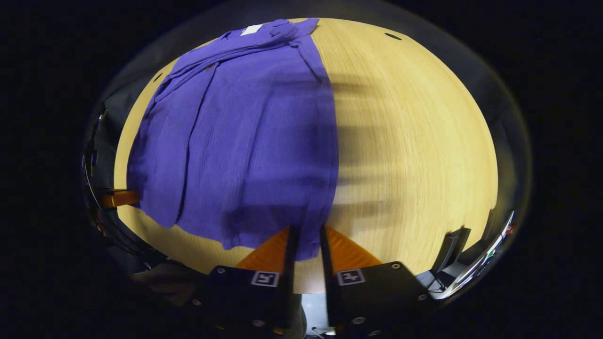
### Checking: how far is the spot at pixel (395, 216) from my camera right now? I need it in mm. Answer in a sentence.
Measured from the camera, the spot at pixel (395, 216) is 131 mm away.

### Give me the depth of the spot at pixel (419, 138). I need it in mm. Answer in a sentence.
The camera sees the spot at pixel (419, 138) at a depth of 139 mm.

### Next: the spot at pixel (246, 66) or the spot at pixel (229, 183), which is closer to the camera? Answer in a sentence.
Of the spot at pixel (246, 66) and the spot at pixel (229, 183), the one in front from the camera's view is the spot at pixel (229, 183).

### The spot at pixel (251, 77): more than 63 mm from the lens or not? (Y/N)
Y

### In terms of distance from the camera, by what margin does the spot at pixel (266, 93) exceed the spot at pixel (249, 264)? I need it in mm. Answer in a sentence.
Seen from the camera, the spot at pixel (266, 93) lies further off than the spot at pixel (249, 264) by about 75 mm.

